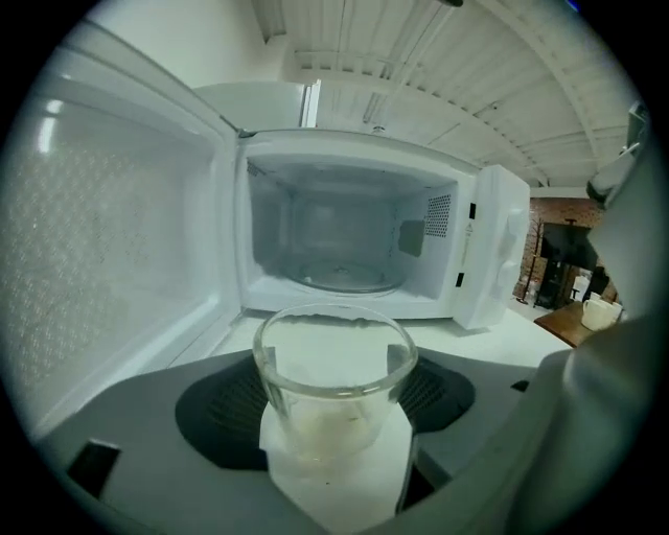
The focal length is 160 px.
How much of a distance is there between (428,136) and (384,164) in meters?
3.741

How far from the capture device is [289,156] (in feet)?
0.559

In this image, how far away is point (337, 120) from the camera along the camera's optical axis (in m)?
2.350

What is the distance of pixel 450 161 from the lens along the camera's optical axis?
162 millimetres

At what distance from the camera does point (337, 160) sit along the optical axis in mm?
176

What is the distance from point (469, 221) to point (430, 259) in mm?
90

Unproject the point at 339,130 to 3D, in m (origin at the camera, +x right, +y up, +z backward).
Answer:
(0.005, 0.168, -0.156)

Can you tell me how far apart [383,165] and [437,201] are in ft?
0.388

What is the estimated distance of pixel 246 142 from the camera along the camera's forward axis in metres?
0.159

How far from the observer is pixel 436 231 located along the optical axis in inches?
9.12

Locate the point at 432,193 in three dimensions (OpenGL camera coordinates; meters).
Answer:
(0.170, 0.129, -0.236)

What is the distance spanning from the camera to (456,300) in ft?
0.736

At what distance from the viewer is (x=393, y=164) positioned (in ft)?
0.568

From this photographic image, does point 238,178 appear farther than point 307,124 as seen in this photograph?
No

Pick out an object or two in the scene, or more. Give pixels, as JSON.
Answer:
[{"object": "door", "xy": [104, 240]}, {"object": "clear glass cup", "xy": [335, 387]}, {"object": "glass turntable", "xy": [341, 277]}, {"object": "white microwave", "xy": [345, 225]}]

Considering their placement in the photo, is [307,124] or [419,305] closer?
[419,305]

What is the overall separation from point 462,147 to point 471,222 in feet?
13.403
